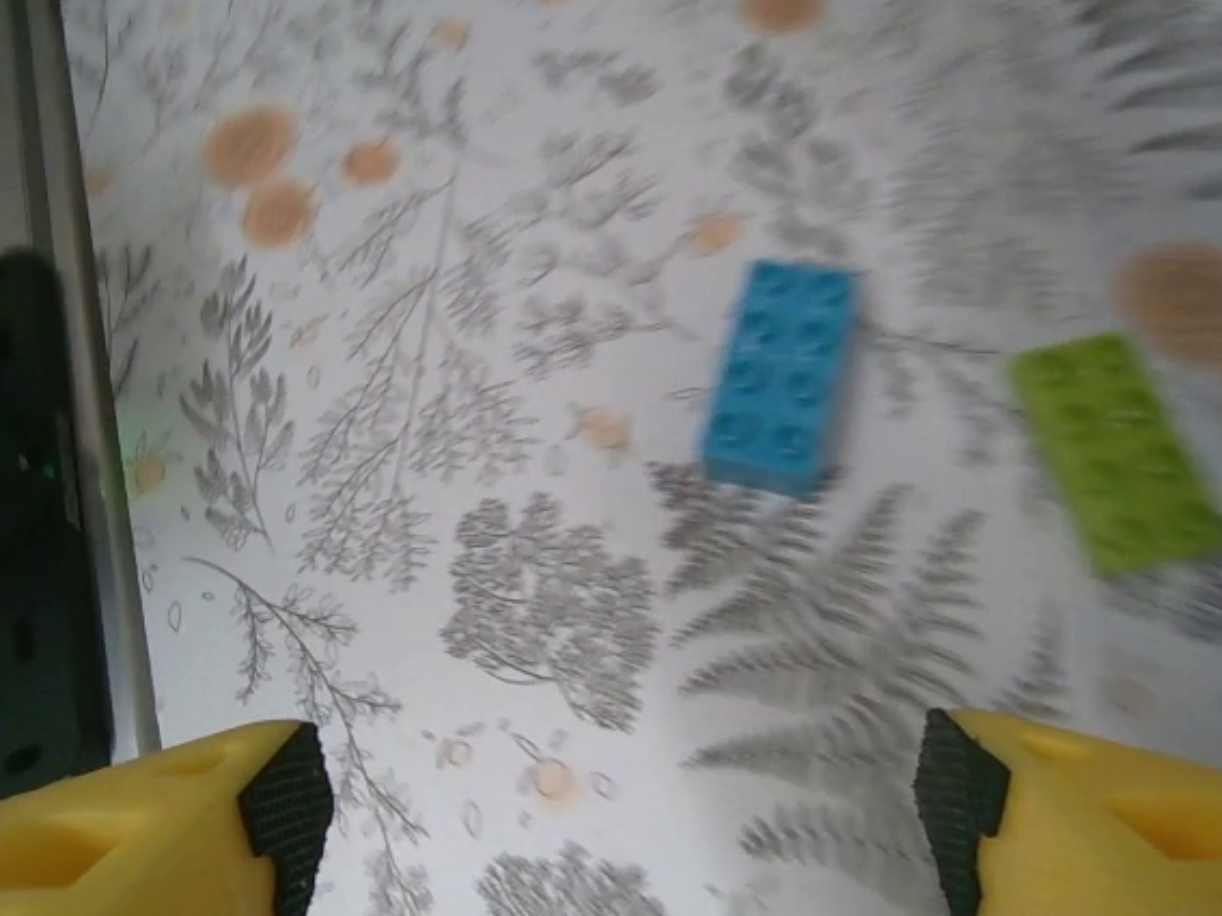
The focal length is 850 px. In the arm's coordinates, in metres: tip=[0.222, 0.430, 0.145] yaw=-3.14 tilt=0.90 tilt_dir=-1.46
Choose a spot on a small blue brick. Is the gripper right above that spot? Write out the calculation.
Small blue brick: pixel (776, 393)
Spot straight below the gripper: (694, 805)
Gap right in the image ≈ 0.029 m
Gap up in the image ≈ 0.101 m
Image right, in the arm's axes = (cos(yaw), sin(yaw)) = (cos(-3.14), sin(-3.14)) = (-1.000, -0.002)
Image up, in the arm's axes = (-sin(yaw), cos(yaw)) = (0.002, -1.000)
Move = gap right × image right + gap up × image up = 0.029 × (-1.000, -0.002) + 0.101 × (0.002, -1.000) = (-0.029, -0.101) m
New position = tip + move = (0.222, 0.430) + (-0.029, -0.101) = (0.193, 0.329) m
Length of the move = √((-0.029)² + (-0.101)²) = 0.105 m
Lined up (within 0.02 m)? 0.105 ≥ 0.02, so no
